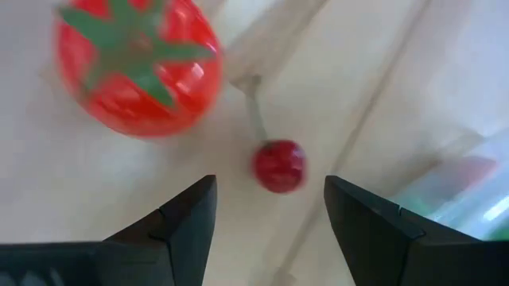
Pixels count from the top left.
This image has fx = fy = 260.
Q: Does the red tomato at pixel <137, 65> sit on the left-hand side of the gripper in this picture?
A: Yes
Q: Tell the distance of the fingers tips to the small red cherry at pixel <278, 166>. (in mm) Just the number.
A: 21
